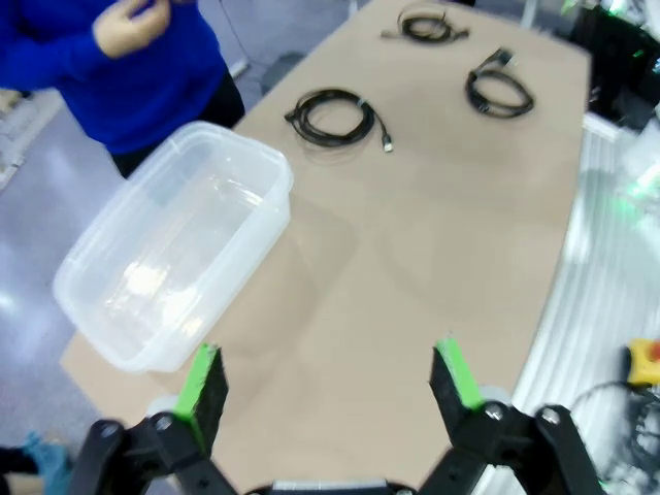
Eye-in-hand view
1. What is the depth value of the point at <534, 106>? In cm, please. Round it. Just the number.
62
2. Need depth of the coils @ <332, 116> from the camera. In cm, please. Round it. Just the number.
65
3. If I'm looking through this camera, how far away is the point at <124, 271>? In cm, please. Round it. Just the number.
52
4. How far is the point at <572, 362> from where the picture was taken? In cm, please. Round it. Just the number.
54
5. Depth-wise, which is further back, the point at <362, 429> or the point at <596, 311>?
point at <596, 311>
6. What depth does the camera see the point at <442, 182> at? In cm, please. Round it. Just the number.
56
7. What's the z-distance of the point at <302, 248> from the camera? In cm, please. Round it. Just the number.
53
